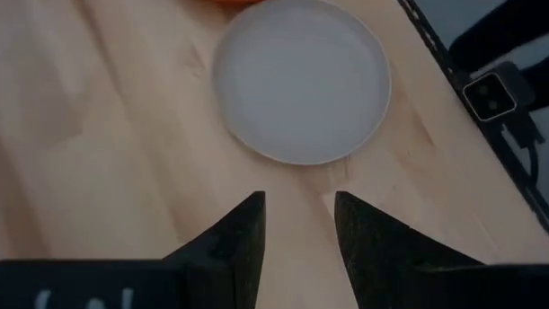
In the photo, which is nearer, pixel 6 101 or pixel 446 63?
pixel 6 101

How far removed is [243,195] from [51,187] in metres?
0.186

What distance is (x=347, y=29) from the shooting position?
0.343m

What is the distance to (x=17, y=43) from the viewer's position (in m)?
0.313

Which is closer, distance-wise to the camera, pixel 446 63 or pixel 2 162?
pixel 2 162

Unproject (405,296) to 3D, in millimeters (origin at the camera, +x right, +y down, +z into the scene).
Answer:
(27, 30, 60)

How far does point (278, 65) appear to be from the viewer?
32.7 centimetres

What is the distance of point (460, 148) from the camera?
12.58 inches

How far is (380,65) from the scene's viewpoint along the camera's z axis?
13.17 inches

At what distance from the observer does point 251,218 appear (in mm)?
81

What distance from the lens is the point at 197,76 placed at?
12.54 inches

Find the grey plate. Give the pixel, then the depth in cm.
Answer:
(302, 77), 32.6 cm

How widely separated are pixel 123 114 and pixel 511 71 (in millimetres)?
414

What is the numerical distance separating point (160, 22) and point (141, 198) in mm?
198

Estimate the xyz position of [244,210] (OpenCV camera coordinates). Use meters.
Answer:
(-0.009, 0.017, 0.088)

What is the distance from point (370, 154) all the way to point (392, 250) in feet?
0.853

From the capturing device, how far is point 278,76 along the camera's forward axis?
32.4cm
